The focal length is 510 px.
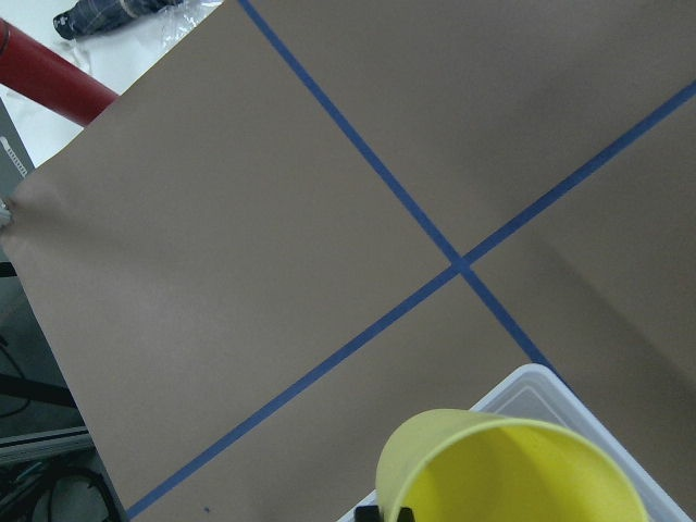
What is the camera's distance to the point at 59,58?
625mm

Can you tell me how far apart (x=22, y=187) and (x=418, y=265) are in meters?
0.49

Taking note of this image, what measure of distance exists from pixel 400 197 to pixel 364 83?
0.407 feet

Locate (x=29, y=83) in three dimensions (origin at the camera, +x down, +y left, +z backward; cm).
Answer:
(-21.5, 37.8, -59.7)

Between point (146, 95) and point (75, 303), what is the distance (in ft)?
0.81

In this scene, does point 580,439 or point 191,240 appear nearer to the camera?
point 580,439

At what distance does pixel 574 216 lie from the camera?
41.1 centimetres

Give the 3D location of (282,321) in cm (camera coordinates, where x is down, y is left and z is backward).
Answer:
(5.4, 6.2, -47.3)

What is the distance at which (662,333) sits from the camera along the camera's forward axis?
377 millimetres

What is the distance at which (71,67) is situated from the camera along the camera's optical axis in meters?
0.63

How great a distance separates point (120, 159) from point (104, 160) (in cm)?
2.1

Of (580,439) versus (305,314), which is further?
(305,314)

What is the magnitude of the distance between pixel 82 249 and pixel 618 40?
1.865 feet

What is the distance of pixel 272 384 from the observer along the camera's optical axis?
46.4 cm

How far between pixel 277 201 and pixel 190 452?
25.3cm

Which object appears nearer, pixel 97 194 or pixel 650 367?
pixel 650 367

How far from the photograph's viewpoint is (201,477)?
1.535ft

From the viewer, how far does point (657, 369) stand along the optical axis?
374 millimetres

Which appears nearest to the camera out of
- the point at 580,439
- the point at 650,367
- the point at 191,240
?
the point at 580,439

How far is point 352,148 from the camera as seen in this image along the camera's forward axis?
0.48 meters

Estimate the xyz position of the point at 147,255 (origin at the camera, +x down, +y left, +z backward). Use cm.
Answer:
(-0.9, 21.2, -53.3)

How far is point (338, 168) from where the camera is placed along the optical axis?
484mm

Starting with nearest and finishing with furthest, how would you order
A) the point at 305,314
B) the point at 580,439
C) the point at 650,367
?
the point at 580,439 → the point at 650,367 → the point at 305,314
